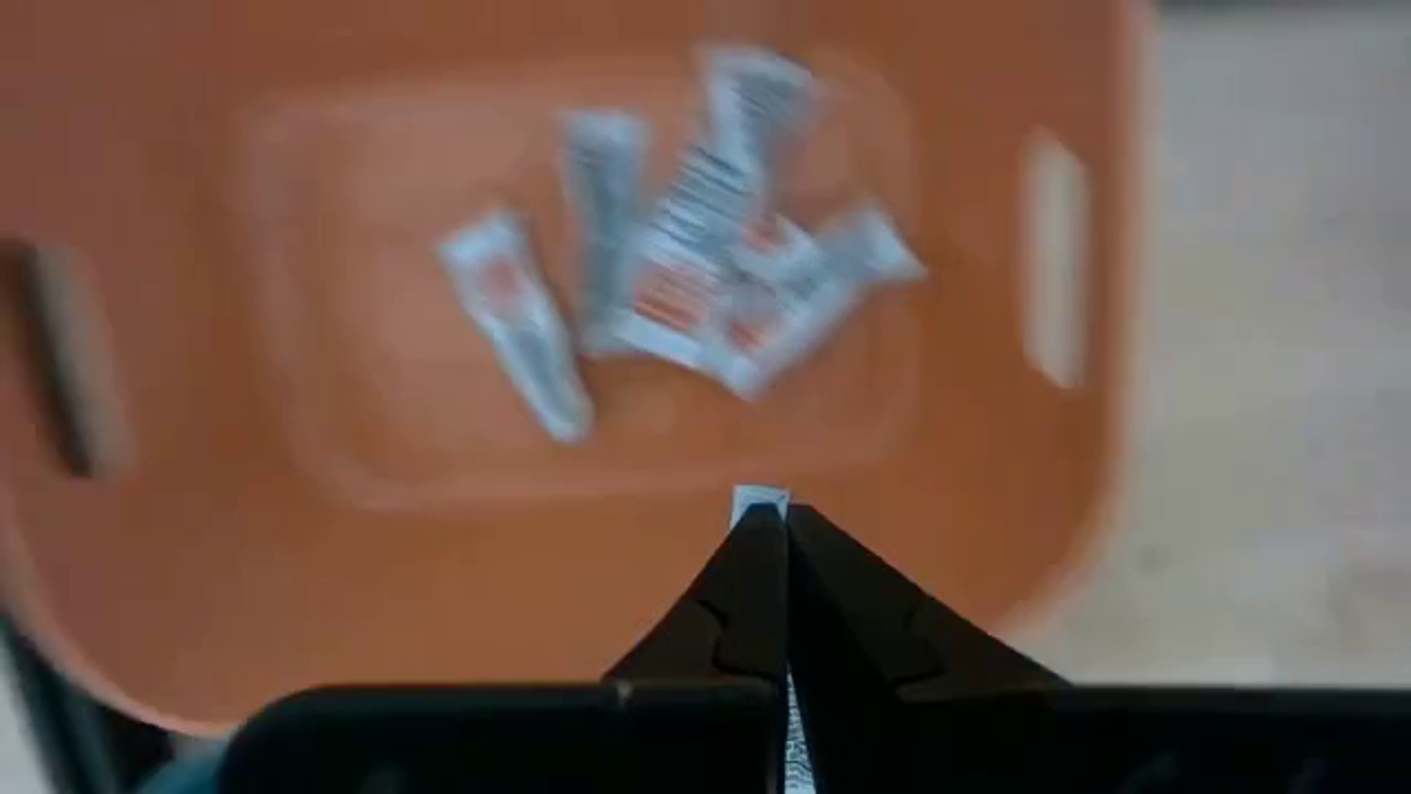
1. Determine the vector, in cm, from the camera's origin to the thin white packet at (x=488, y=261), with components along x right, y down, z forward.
(-5.9, -3.8, 18.7)
